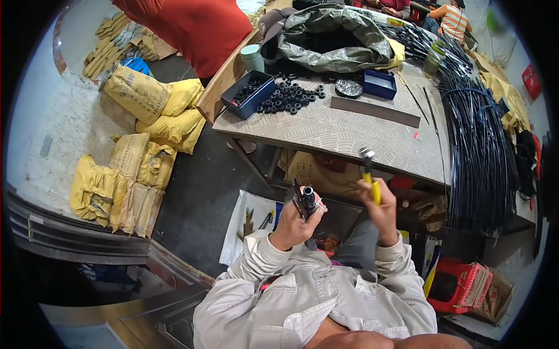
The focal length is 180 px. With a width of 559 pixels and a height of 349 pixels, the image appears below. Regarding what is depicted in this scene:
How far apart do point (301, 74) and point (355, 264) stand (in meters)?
0.65

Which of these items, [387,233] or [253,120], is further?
[253,120]

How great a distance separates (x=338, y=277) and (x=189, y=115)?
1.45 metres

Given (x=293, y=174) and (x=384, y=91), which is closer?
(x=384, y=91)

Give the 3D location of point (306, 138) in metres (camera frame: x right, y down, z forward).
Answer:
(0.064, -0.094, 0.446)

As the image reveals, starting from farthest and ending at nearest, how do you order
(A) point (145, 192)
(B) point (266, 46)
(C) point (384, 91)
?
(A) point (145, 192) → (B) point (266, 46) → (C) point (384, 91)

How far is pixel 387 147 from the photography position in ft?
1.34

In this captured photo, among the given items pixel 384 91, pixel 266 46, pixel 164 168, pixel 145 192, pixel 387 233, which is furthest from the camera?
pixel 164 168

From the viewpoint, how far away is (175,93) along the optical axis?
1.24 metres

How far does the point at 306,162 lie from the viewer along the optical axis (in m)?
1.07

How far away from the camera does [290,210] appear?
0.29 metres

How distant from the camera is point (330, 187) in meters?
1.06

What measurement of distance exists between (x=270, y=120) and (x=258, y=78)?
0.498 ft

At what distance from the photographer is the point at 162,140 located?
1.31 meters

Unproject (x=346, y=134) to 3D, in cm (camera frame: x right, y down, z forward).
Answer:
(16.9, -10.8, 43.4)

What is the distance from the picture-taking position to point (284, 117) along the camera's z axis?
47.7cm

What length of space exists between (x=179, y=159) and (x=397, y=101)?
1576 mm

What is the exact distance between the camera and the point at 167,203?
1.28 metres

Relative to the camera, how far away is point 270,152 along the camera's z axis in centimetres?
133.3

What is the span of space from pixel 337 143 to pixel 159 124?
1461 mm

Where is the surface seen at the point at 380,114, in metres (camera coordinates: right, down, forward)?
(0.285, -0.175, 0.435)

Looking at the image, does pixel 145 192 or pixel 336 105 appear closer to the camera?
pixel 336 105

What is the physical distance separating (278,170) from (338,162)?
384 mm
